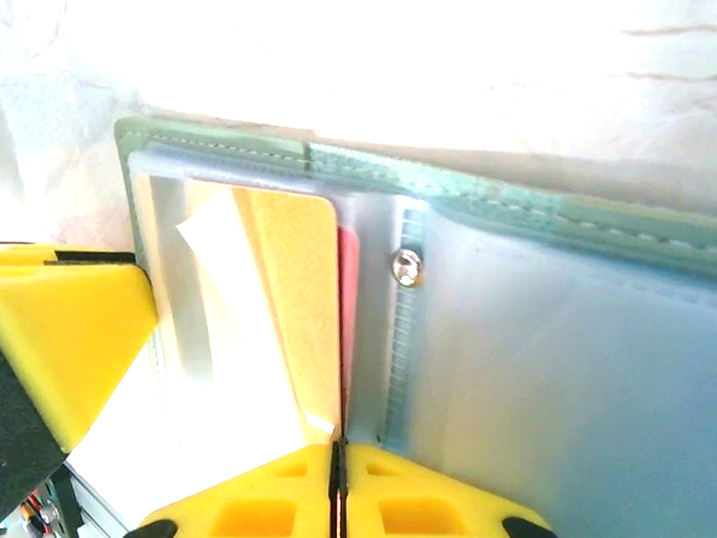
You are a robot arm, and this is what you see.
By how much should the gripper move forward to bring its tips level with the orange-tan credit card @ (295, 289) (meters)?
approximately 0.010 metres
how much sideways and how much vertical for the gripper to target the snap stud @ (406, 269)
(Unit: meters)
0.010 metres right and 0.043 metres up
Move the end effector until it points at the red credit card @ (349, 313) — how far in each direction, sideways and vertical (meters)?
0.002 metres right and 0.032 metres up
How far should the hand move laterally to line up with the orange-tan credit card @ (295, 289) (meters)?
0.008 metres left
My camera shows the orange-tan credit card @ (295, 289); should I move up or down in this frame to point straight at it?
up
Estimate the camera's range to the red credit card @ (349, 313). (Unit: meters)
approximately 0.083 metres
